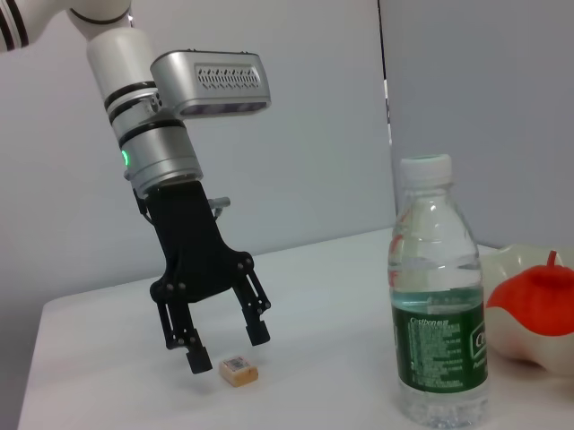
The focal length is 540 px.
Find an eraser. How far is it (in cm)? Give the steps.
Pixel: (239, 372)
Opposite edges: (222, 377), (252, 365)
Size in pixels = √((252 - 222)² + (377 - 365)²) = 32 px
Physical size ≈ 2.8 cm
Depth = focal length · physical size / size in pixels = 540 · 2.8 / 32 = 47.2 cm
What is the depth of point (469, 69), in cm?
74.9
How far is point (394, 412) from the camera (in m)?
0.386
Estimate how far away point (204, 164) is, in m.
0.846
